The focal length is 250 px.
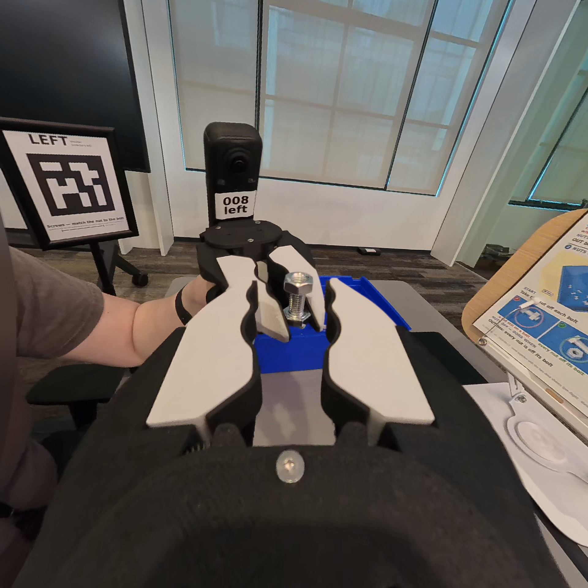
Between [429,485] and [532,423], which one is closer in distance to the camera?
[429,485]

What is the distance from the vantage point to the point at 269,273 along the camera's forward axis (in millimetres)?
211

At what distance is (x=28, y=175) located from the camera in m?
0.61

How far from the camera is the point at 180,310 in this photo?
0.33m

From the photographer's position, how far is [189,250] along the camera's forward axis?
8.705 ft

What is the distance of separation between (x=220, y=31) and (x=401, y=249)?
115.65 inches

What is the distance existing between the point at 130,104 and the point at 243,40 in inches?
69.43

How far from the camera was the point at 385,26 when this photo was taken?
7.310ft

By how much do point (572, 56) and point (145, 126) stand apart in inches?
149.01

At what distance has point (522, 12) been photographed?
7.402ft

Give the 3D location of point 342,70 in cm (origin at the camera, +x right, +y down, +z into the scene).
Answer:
(46.2, -212.6, 234.8)

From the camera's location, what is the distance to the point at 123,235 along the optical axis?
819mm

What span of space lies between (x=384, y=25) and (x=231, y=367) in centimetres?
336.0

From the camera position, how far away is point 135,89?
1.04m

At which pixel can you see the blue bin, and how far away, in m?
(286, 353), 0.435 m

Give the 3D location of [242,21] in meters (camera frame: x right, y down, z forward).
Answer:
(-0.432, -2.277, 2.064)

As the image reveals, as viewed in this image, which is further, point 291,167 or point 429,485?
point 291,167

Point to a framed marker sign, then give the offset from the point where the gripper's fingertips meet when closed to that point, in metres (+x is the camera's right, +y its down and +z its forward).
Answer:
(70,184), offset (-0.608, -0.291, 0.526)

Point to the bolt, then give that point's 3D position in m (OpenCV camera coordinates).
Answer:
(296, 302), at (0.002, 0.005, 0.153)

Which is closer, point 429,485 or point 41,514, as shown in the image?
point 429,485
